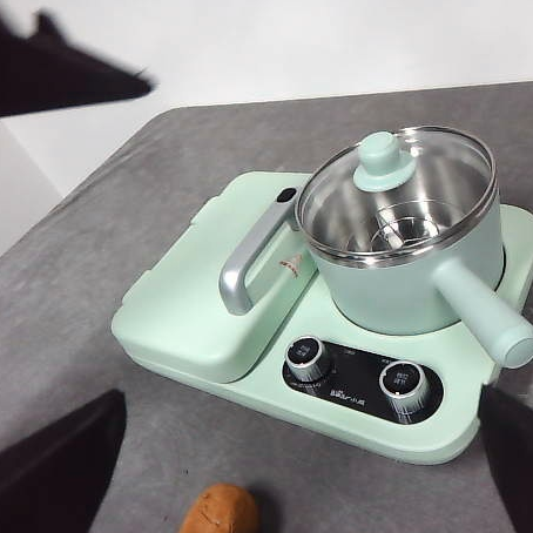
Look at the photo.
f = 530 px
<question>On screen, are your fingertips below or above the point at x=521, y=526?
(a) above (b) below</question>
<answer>a</answer>
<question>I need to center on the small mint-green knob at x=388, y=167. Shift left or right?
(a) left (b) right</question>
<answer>b</answer>
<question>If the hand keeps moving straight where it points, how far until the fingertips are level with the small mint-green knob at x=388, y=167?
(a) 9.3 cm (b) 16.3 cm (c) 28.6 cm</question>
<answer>c</answer>
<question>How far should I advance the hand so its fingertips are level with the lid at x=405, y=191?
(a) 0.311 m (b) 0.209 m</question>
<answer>a</answer>
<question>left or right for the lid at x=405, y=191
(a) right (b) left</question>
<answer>a</answer>
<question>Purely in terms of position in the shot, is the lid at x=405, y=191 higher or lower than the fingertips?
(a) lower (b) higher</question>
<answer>b</answer>
